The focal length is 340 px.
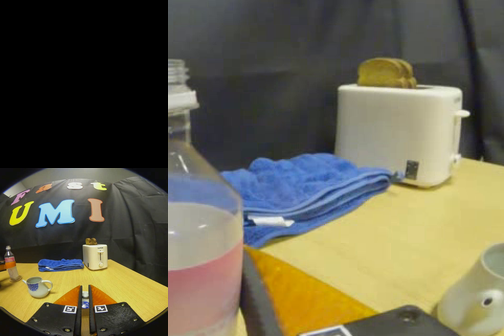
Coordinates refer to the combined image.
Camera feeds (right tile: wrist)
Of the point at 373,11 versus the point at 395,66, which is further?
the point at 373,11

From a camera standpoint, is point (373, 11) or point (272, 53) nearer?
point (272, 53)

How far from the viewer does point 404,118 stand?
58.8cm

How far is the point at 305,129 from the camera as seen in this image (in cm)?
64.5

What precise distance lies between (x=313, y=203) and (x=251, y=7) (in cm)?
36.4

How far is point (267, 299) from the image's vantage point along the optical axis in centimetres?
10.9

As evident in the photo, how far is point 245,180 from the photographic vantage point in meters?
0.486

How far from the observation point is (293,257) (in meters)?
0.366

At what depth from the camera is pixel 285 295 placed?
112 mm

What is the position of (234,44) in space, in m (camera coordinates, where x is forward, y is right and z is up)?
(0.476, -0.150, 0.221)

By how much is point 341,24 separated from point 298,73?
18.4 centimetres

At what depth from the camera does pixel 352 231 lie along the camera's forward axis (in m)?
0.444

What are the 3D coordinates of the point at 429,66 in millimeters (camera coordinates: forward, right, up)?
(999, 321, 322)

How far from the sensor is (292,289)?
0.116 m

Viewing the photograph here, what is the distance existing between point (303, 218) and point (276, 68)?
29.4cm

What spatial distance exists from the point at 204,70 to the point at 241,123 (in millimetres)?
120

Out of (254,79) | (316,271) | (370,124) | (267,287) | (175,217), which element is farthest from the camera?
(370,124)
